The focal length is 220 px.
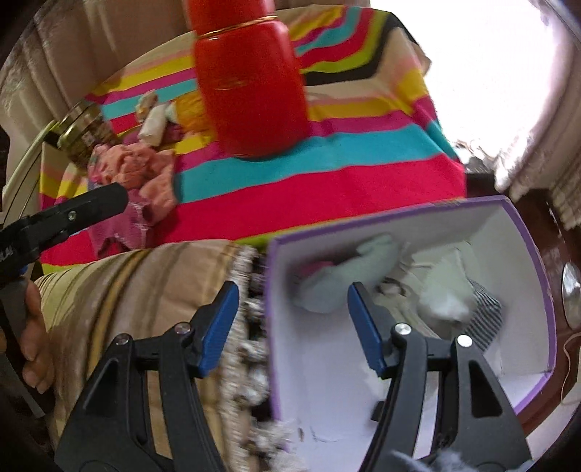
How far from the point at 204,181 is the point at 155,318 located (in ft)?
0.640

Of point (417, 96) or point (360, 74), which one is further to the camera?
point (360, 74)

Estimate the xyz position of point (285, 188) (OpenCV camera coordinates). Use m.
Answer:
(-0.008, -0.047, 0.250)

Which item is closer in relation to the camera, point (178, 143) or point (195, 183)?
point (195, 183)

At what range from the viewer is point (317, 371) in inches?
8.71

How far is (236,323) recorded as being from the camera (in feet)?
0.464

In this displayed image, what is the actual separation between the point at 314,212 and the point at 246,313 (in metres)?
0.124

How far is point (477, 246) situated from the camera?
9.94 inches

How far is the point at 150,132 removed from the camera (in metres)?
0.296

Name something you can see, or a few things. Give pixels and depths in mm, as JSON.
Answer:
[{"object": "pale green sock", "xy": [348, 275], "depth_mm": 229}]

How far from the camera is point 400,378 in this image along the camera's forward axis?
0.164 feet

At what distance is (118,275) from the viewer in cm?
14.5

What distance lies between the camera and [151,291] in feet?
0.451

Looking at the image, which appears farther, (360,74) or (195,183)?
(360,74)

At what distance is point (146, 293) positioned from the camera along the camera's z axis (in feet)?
0.444

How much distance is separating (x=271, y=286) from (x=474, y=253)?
293 mm

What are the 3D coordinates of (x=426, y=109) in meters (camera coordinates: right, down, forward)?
(0.206, -0.186, 0.263)

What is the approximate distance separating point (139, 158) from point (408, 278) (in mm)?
402
